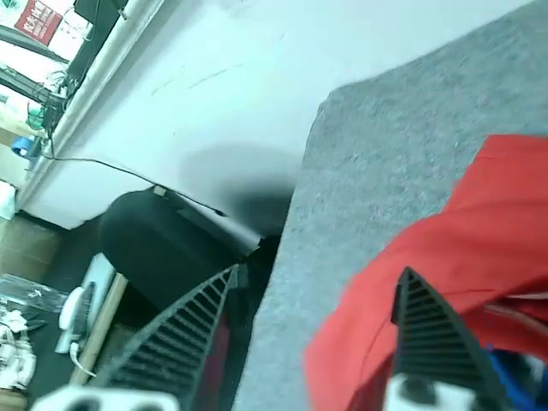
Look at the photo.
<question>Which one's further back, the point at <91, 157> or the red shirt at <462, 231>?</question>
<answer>The point at <91, 157>.</answer>
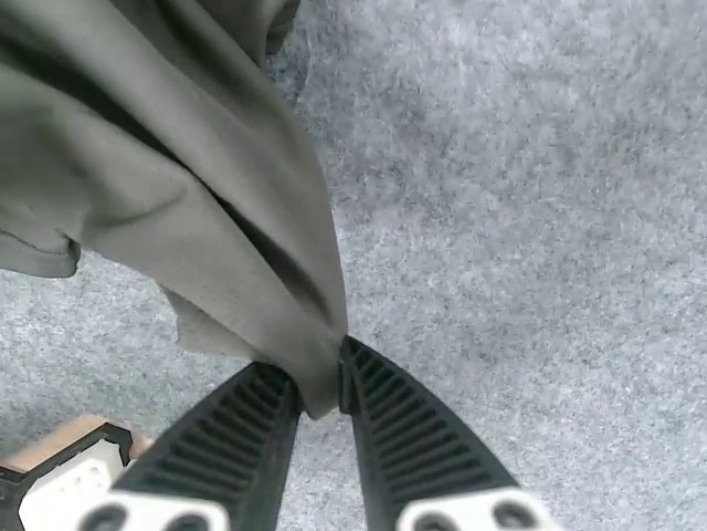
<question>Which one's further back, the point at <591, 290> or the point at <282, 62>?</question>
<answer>The point at <591, 290>.</answer>
